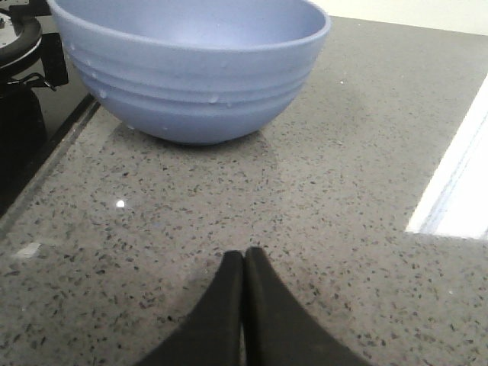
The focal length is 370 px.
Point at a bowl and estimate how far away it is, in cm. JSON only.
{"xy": [192, 72], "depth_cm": 15.8}
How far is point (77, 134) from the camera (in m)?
0.220
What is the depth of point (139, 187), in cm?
19.0
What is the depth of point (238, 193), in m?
0.195
